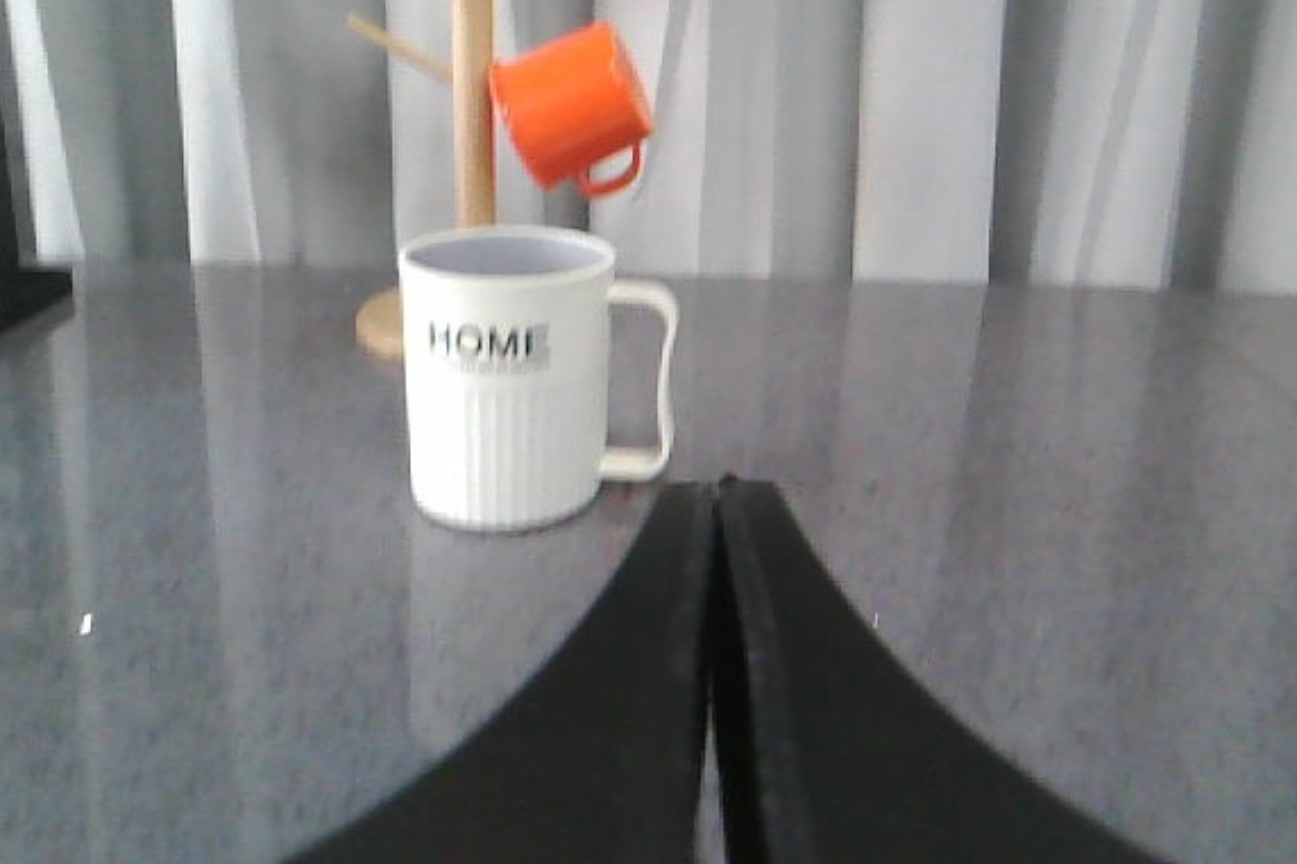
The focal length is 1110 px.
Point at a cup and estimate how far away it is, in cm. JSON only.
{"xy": [504, 302], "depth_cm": 39.7}
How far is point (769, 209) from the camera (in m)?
0.770
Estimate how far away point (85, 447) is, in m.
0.481
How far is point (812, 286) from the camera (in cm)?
75.2
